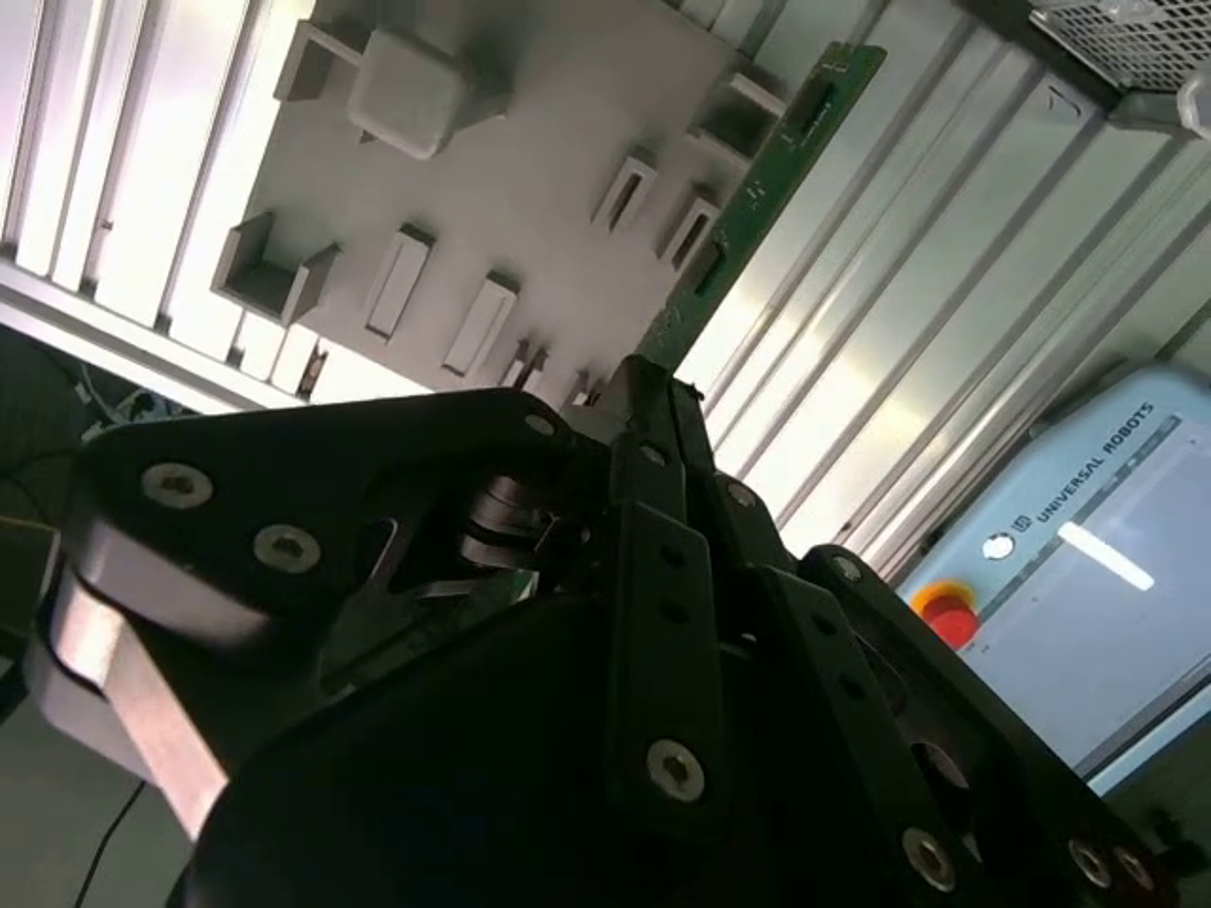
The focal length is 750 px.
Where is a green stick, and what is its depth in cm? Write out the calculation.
Position in the image: (757, 190)
Edges: (651, 358), (862, 43)
Span in pixels = √((862 − 651)² + (358 − 43)²) = 379 px
True span ≈ 8.3 cm
Distance from the camera = focal length × true span ÷ span in pixels = 750 × 8.3 ÷ 379 = 16.4 cm
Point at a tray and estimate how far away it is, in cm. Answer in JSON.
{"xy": [511, 171], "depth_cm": 35.3}
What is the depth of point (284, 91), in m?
0.30
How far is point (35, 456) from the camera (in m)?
1.37
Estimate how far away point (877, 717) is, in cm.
8.2
